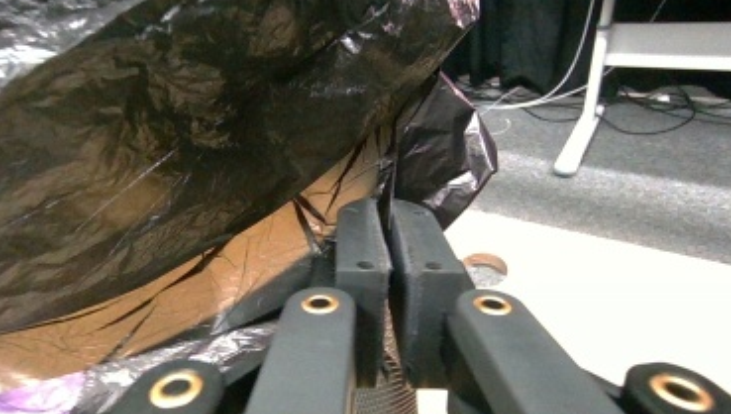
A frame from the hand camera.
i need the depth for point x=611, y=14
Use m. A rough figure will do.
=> Roughly 1.5 m.
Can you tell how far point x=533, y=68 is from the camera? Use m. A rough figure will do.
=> Roughly 1.9 m from the viewpoint.
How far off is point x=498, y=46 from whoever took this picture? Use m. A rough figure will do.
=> Approximately 2.0 m.
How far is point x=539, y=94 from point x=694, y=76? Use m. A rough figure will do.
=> It's about 0.5 m.
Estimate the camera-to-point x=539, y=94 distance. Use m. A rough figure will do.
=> Somewhere near 1.9 m.
